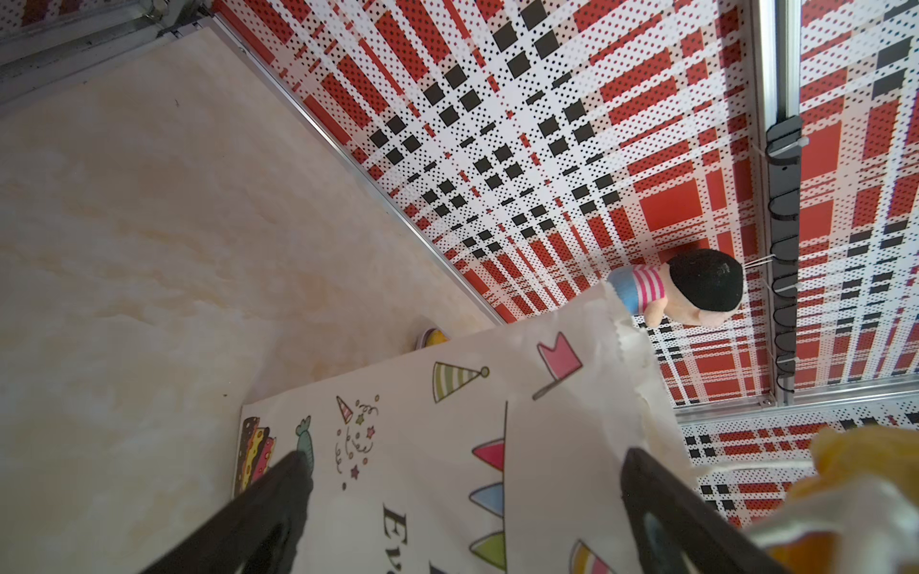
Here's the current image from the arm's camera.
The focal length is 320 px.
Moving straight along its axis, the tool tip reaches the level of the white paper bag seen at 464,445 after 2.5 cm.
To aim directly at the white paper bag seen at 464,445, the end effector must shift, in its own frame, down.
